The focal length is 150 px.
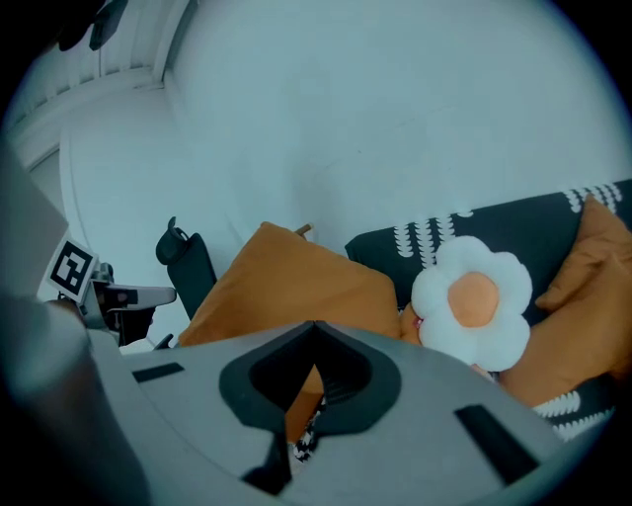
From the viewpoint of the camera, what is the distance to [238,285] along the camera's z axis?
287 mm

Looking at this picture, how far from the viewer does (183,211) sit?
2.493 feet

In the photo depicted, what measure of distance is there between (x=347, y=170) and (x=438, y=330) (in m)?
0.53

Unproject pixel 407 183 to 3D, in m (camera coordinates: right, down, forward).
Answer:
(0.263, -0.195, 0.377)

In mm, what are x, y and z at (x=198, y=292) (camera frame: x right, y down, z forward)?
(-585, 209, 609)

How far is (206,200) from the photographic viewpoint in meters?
0.87

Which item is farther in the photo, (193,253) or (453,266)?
(193,253)

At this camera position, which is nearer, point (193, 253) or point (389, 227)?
point (389, 227)

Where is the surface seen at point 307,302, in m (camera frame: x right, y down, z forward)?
(-0.021, 0.114, 0.308)

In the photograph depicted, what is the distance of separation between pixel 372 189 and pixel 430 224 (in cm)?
20.6

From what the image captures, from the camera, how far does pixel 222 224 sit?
0.94 m

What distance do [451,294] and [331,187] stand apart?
49.3 centimetres

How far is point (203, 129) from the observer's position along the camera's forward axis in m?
0.67

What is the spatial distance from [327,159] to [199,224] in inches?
35.66

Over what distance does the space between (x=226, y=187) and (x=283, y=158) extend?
565 mm

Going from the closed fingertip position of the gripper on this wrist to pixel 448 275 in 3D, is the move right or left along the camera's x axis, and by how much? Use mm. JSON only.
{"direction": "right", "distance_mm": 337}

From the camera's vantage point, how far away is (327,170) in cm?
48.8

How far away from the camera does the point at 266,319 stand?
26.6cm

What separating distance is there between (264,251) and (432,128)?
0.54 metres

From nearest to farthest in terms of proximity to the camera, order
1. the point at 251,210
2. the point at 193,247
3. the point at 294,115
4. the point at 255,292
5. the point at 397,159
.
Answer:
the point at 255,292
the point at 397,159
the point at 294,115
the point at 193,247
the point at 251,210

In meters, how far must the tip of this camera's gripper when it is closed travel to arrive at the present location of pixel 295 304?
0.20

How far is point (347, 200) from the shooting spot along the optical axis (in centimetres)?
51.2

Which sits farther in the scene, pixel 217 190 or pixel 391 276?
pixel 217 190

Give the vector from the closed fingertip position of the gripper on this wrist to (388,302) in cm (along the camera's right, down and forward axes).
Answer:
(20.4, 9.5, 27.2)

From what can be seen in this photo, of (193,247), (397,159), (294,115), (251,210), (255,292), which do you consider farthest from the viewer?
(251,210)

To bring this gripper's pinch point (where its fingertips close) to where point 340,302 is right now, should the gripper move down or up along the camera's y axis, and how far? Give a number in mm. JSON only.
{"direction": "down", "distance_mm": 69}

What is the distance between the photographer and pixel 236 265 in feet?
1.06
